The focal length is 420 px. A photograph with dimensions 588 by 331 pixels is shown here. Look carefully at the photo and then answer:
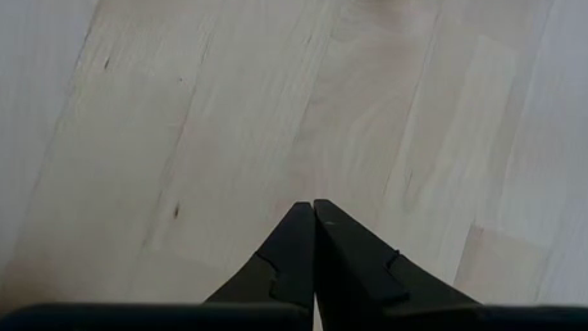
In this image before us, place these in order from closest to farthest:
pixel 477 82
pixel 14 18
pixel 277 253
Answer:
pixel 277 253 → pixel 14 18 → pixel 477 82

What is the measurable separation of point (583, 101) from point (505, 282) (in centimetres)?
10.4

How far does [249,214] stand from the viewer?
0.589ft

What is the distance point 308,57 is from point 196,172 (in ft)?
0.230

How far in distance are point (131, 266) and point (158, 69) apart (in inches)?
3.19

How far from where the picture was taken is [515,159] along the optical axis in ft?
0.713

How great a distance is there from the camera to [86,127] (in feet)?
0.520

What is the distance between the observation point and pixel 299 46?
181 millimetres

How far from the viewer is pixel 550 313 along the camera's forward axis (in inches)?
1.45

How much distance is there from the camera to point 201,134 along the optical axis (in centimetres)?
17.2

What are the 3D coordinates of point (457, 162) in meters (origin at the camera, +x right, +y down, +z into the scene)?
(0.079, -0.002, 0.208)

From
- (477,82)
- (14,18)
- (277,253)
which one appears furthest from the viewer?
(477,82)

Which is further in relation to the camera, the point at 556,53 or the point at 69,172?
the point at 556,53

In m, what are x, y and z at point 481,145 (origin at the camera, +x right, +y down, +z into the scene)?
(0.092, -0.010, 0.211)

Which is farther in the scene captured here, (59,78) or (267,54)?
(267,54)

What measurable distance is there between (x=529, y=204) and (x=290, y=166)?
12.9 centimetres

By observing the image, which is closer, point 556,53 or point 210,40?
point 210,40

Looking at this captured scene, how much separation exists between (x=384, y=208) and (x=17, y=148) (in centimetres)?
15.8

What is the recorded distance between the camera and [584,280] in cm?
23.4

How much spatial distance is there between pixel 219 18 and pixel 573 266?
0.725 feet

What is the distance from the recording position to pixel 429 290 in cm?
6.4

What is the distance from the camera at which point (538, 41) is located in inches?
8.57

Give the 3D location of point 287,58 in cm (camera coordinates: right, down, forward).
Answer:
(-0.3, -4.7, 18.0)
